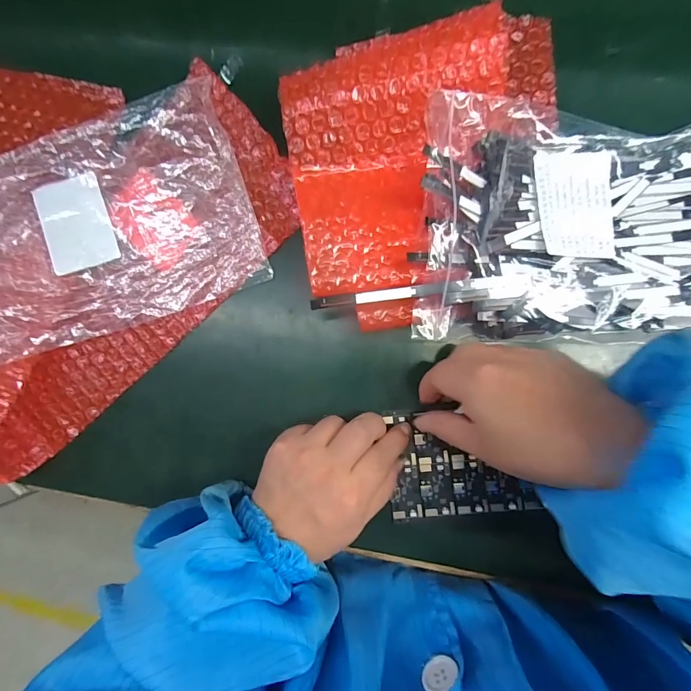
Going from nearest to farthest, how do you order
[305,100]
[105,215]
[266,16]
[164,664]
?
[164,664] < [305,100] < [105,215] < [266,16]

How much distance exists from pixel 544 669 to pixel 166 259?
1.121ft

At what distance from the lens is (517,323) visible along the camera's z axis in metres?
0.260

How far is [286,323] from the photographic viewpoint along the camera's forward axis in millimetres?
281

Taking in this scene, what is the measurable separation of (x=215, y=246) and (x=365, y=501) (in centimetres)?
20.6

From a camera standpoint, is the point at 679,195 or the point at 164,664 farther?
the point at 679,195

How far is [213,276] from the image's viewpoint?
0.278 metres

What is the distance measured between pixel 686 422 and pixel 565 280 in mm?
129

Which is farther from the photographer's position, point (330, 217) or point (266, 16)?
point (266, 16)

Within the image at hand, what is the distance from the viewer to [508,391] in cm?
20.2

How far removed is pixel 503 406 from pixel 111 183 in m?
0.305

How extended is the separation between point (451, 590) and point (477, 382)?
14.8 cm

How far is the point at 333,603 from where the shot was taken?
240mm

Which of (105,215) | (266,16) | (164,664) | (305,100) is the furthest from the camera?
(266,16)

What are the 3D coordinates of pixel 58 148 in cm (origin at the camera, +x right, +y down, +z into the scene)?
(-21.5, -14.8, 27.5)

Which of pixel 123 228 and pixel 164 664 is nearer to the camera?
pixel 164 664

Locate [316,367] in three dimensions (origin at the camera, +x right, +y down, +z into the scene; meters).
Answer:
(-0.022, 0.016, 0.276)

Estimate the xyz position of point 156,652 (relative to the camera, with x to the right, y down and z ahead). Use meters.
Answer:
(-0.101, 0.164, 0.194)

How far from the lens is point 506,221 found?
256 mm

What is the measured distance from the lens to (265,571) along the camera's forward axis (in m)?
0.222

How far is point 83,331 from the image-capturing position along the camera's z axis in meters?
0.269

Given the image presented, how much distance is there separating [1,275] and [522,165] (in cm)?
38.0

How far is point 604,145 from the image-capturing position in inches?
10.60
